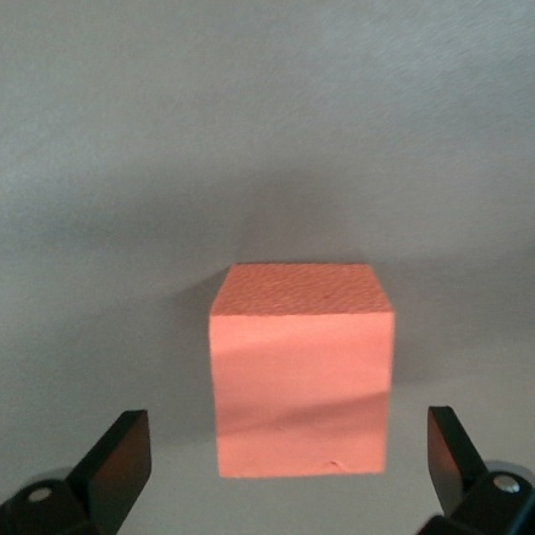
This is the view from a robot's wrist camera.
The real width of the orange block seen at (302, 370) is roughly 6.0 cm.
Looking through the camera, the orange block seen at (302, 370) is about 15.8 cm away.
